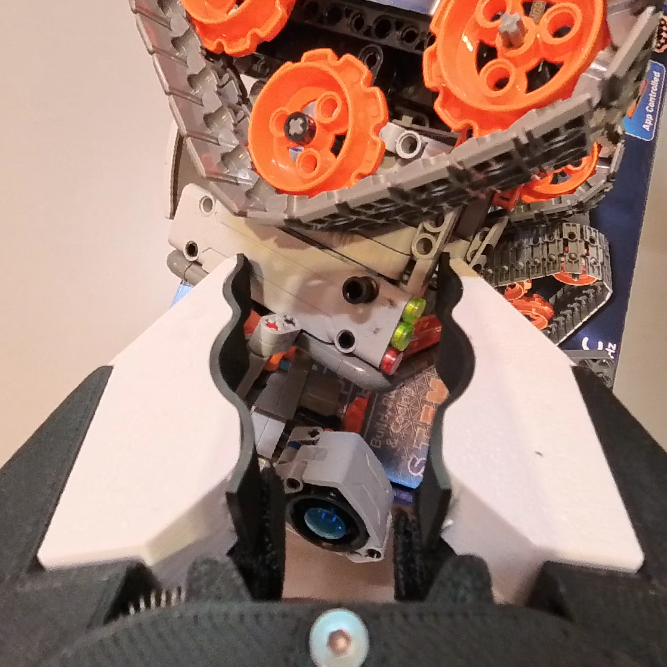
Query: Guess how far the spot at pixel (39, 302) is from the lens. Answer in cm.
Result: 29.4 cm.
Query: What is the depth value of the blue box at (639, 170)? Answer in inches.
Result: 10.2 in.
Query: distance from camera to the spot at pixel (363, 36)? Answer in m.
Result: 0.115 m.
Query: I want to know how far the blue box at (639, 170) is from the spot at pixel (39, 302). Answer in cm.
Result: 35.6 cm.
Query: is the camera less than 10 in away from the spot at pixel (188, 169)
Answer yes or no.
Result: Yes.
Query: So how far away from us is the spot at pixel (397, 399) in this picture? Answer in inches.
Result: 9.2 in.
